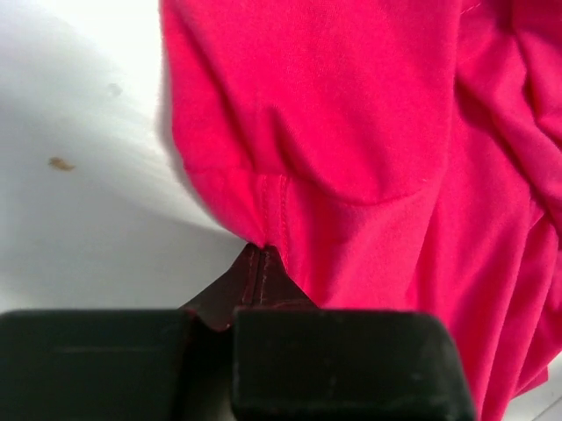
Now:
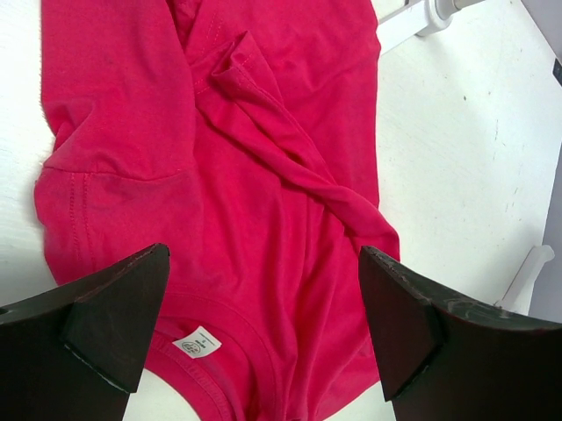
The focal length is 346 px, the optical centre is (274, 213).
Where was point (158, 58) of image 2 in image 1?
out of view
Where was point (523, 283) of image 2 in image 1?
out of view
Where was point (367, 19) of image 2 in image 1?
out of view
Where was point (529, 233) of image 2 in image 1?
out of view
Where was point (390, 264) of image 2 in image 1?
on the gripper
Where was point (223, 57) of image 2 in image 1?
out of view
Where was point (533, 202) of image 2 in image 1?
out of view
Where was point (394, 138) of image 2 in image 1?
out of view
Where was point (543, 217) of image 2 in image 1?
out of view
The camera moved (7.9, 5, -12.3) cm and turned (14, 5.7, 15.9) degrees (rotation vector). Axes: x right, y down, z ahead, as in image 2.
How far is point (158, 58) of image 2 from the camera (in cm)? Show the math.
In image 1: out of view, so can't triangulate
Estimated depth: about 23.8 cm
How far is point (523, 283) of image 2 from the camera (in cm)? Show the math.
In image 1: out of view, so can't triangulate
Estimated depth: about 63.2 cm
